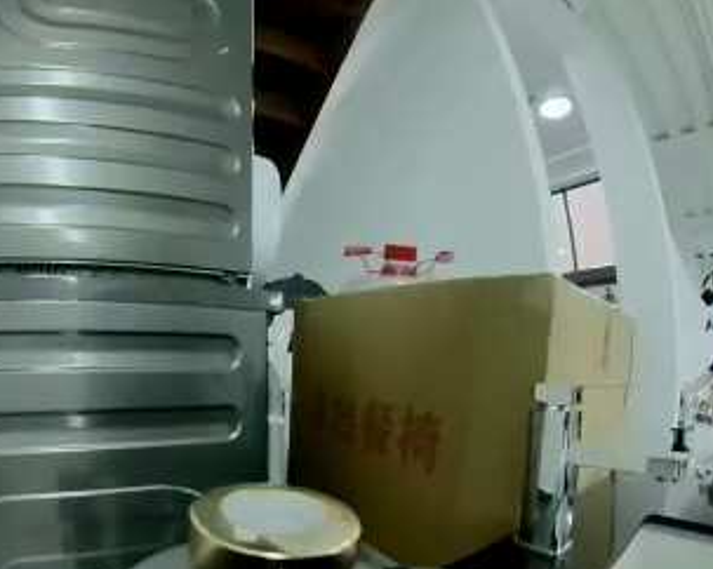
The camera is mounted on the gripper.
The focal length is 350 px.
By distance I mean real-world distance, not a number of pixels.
Q1. Based on this photo, what's the distance between pixel (302, 224) and pixel (227, 466)?
A1. About 1702 mm

Q2. In terms of distance from the camera, by what margin does the cardboard box at (436, 410) exceed the ribbed metal appliance at (74, 280)?
A2. About 164 mm

Q3. What's the depth to pixel (394, 299)?
A3. About 595 mm

Q4. How far into the scene is pixel (123, 144), counting from the camera?
A4. About 400 mm

